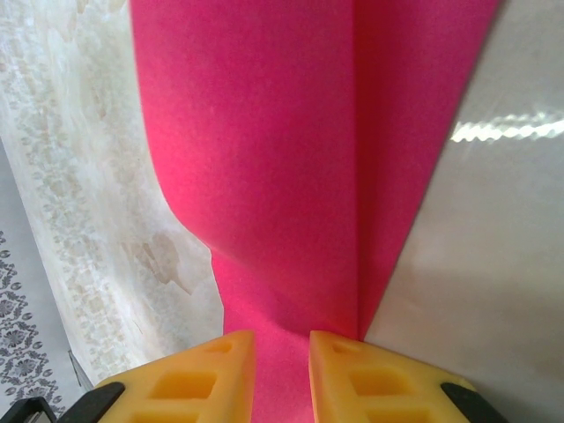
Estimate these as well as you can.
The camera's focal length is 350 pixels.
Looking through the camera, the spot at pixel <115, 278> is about 23.3 centimeters away.
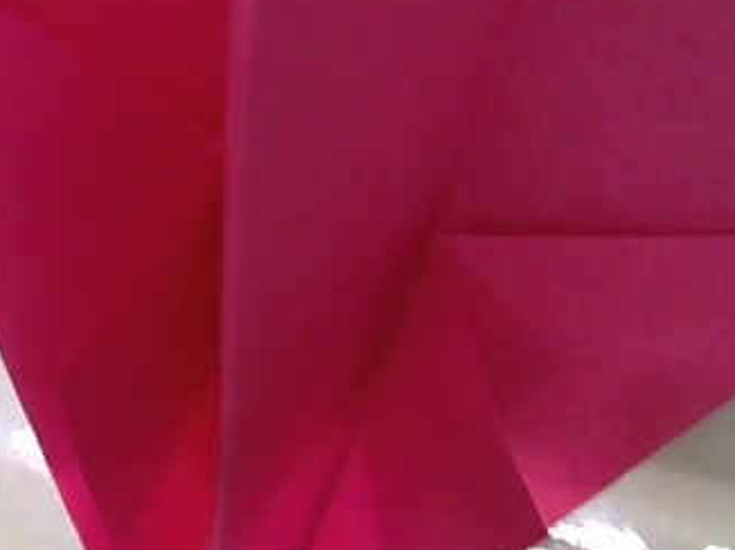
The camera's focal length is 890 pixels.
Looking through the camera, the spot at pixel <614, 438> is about 11.5 centimeters away.
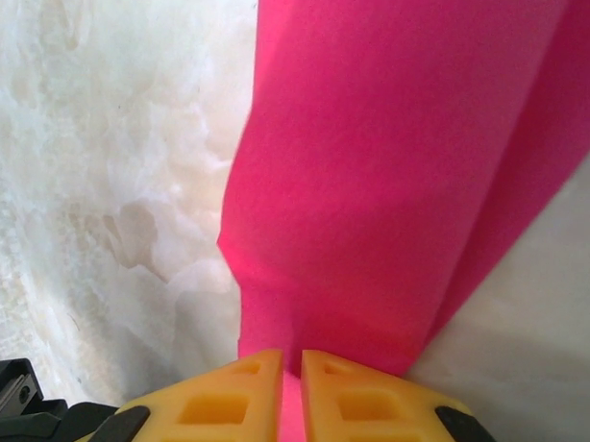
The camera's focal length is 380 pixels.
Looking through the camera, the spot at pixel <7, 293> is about 27.9 centimeters away.
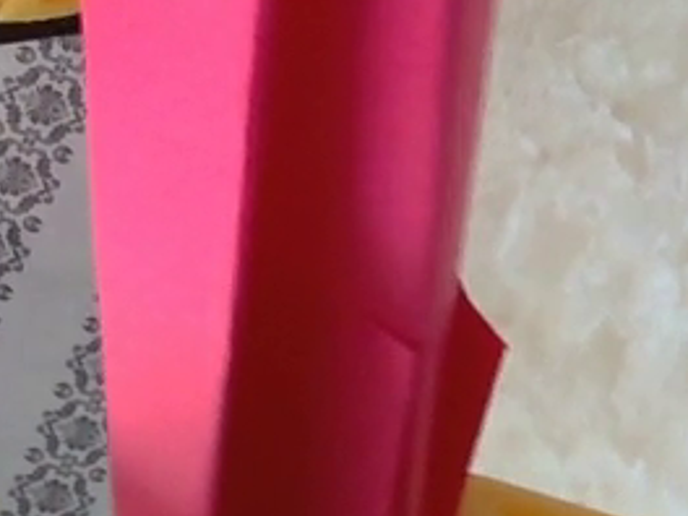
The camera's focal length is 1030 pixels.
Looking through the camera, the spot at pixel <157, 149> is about 6.6 centimeters away.
